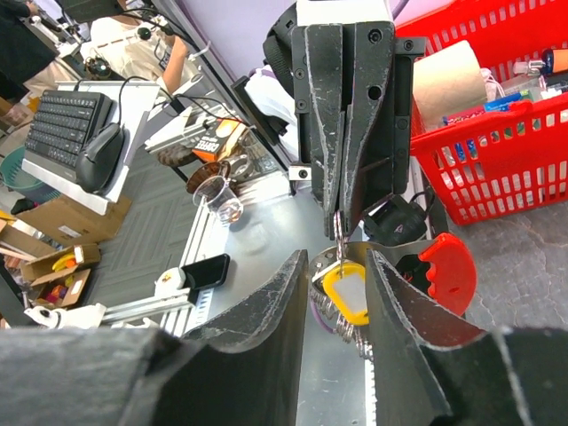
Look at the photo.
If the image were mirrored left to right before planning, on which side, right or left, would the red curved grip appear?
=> Left
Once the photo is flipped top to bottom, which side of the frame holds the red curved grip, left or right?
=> Right
